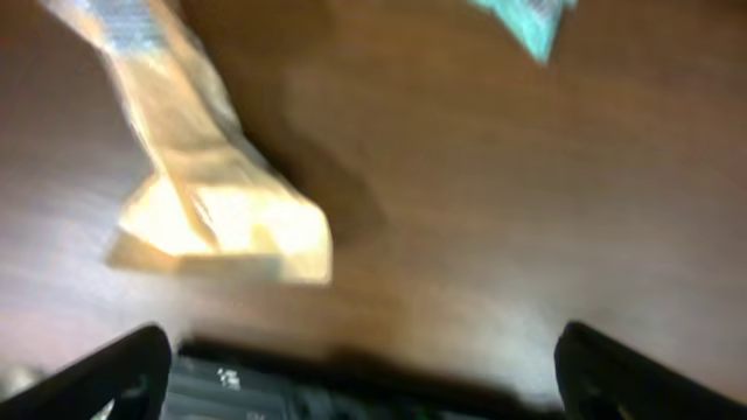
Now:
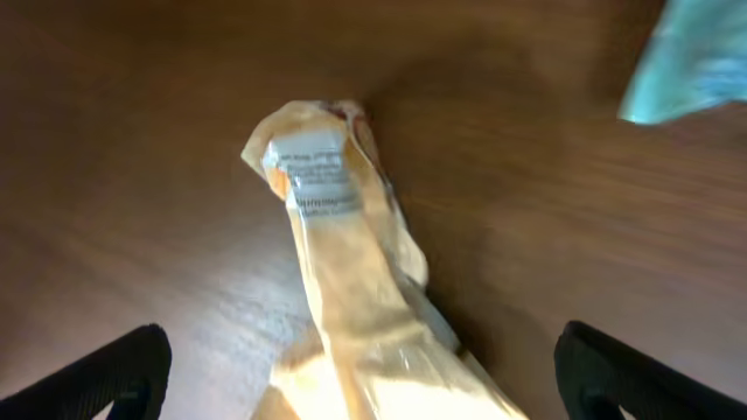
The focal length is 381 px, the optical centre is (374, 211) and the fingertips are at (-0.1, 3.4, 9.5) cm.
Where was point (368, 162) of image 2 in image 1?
[167, 6]
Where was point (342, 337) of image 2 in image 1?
[169, 152]
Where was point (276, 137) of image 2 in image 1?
out of view
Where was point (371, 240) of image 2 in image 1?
[183, 76]
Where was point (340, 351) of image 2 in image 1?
[169, 167]
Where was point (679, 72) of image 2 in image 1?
out of view
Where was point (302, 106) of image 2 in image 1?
out of view
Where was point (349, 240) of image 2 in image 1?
[162, 72]
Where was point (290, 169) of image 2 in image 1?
[95, 9]
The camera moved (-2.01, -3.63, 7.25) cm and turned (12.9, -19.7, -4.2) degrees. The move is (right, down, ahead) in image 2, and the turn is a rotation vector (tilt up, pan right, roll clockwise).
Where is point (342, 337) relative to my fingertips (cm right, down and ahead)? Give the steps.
In image 1: (169, 152)
Lens distortion: small
Corrected for the turn = (169, 152) rotated by (-12.9, 19.7, 4.2) degrees = (319, 232)
Disparity in y = 232 - 337 = -105 px
Pixels from centre = 232 - 211 = 21 px
Depth = (focal length · move down - pixels from centre · move ahead) / disparity = (381 · (-3.63) - 21 · 7.25) / (-105) = (-1383.03 - 152.25) / (-105) = -1535.28 / (-105) = 14.6 cm
Right of the camera = (x - centre x) · depth / focal length = (342 - 374) · 14.6 / 381 = -1.2 cm
Down from the camera = (y - centre y) · depth / focal length = (337 - 211) · 14.6 / 381 = 4.8 cm
From the fingertips = (right, down, depth) - fingertips = (-1.2, 4.8, 14.6) - (-0.1, 3.4, 9.5) = (-1.1, 1.4, 5.1) cm
Between the fingers? no
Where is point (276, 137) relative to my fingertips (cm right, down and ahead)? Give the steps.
In image 1: out of view, so can't triangulate
Depth ≈ 13.7 cm
Right of the camera = (x - centre x) · depth / focal length = (276 - 374) · 13.7 / 381 = -3.5 cm
Down from the camera = (y - centre y) · depth / focal length = (137 - 211) · 13.7 / 381 = -2.7 cm
From the fingertips = (right, down, depth) - fingertips = (-3.5, -2.7, 13.7) - (-0.1, 3.4, 9.5) = (-3.4, -6.1, 4.2) cm
Between the fingers? no
